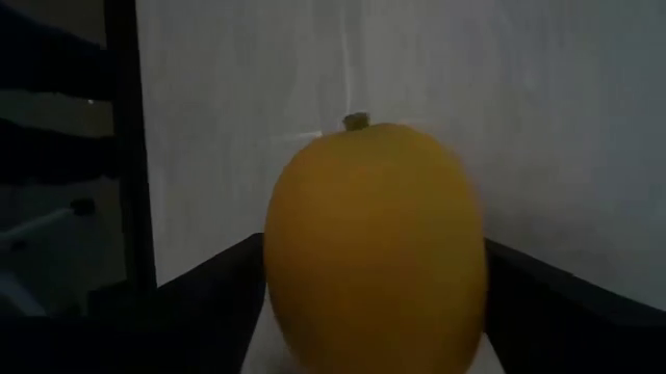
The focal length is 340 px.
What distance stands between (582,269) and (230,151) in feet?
0.410

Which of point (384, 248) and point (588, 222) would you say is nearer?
point (384, 248)

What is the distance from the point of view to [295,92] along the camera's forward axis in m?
0.123

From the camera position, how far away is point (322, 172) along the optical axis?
72 millimetres

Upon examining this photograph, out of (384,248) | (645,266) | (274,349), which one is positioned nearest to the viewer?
(384,248)

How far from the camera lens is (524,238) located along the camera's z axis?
0.106m

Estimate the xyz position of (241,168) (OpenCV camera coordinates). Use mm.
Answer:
(-35, -8, 128)

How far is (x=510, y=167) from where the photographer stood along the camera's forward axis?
107mm

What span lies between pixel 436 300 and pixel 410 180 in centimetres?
2.4

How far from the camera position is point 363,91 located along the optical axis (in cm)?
11.8

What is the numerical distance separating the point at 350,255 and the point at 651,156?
9.8 cm

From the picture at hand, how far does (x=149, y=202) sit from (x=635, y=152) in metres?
0.170

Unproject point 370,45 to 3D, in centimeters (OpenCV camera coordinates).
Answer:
(1.2, -5.0, 11.7)

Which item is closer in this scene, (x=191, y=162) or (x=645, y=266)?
(x=645, y=266)

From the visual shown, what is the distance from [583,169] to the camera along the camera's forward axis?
0.335 feet

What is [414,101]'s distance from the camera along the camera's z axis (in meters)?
0.114

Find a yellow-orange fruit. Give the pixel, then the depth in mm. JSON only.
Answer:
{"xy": [375, 244], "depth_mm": 65}

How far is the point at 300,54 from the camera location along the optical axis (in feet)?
0.403
